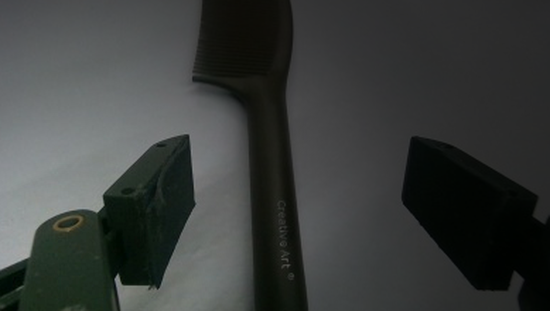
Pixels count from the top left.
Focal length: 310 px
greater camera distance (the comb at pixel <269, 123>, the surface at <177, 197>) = the comb at pixel <269, 123>
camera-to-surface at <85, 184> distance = 119 mm
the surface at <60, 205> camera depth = 114 mm
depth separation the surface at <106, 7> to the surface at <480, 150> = 37 mm
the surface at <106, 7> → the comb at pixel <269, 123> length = 104 mm
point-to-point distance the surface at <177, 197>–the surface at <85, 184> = 60 mm
